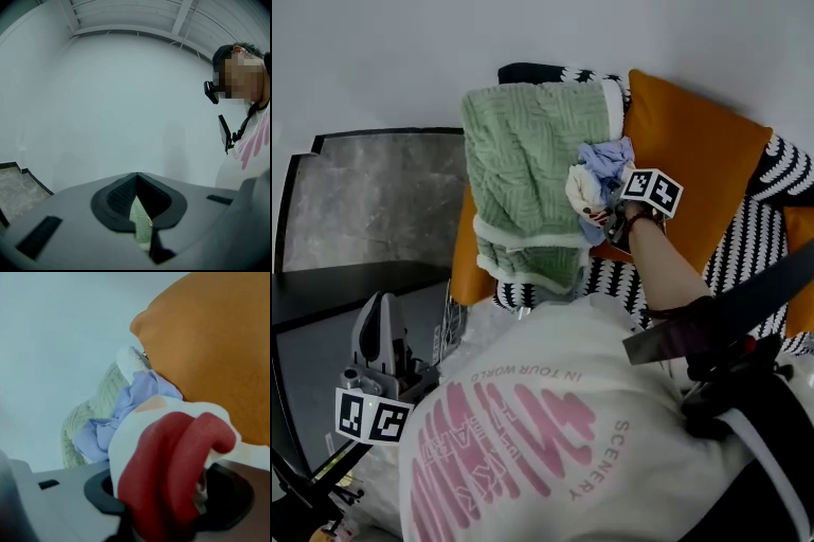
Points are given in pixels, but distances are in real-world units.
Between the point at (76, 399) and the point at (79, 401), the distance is 2 cm.
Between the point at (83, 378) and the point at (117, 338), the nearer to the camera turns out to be the point at (117, 338).
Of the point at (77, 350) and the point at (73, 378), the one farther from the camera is the point at (73, 378).
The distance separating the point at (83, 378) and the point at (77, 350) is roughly 11 cm.
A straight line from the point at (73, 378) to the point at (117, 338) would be 25 cm long.
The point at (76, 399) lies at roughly 48 cm from the camera.
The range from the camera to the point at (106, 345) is 33 cm.
